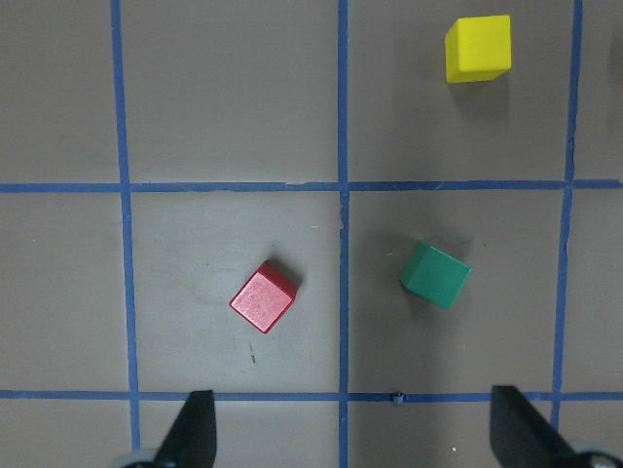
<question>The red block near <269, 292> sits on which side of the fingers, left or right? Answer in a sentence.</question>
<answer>For the red block near <269, 292>, it's left.</answer>
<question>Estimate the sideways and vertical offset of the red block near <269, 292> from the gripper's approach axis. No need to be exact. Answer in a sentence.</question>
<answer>Go 60 mm left and 33 mm down.</answer>
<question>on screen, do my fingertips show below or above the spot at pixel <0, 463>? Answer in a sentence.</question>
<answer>In the 2D image, the fingertips are above the spot at pixel <0, 463>.</answer>
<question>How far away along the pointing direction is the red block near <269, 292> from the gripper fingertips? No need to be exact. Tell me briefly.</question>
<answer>The red block near <269, 292>: 289 mm.</answer>
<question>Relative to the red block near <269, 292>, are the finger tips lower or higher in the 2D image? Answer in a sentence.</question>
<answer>In the 2D image, the finger tips appear lower than the red block near <269, 292>.</answer>
